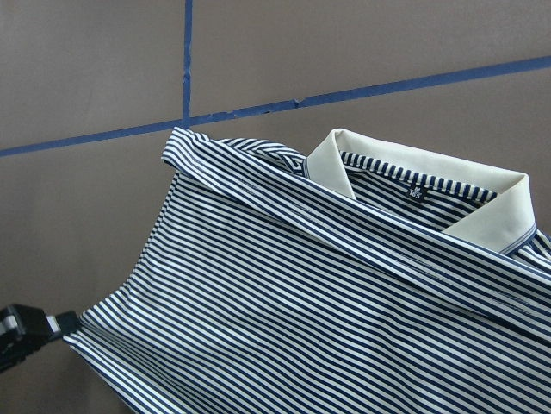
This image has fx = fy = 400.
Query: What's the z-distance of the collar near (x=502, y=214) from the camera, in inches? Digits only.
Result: 10.9
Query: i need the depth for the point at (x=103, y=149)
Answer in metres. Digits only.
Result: 0.474
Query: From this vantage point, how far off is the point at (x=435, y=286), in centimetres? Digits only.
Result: 27.7
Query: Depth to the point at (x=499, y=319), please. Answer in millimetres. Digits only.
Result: 261
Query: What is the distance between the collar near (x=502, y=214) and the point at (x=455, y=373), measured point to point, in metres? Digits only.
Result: 0.113
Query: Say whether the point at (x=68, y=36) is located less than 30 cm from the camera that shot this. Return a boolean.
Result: false
